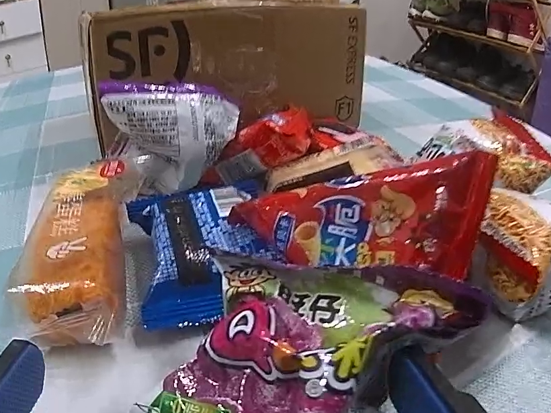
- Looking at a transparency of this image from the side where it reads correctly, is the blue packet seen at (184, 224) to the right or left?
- Left.
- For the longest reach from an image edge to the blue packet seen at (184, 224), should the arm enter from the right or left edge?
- Right.
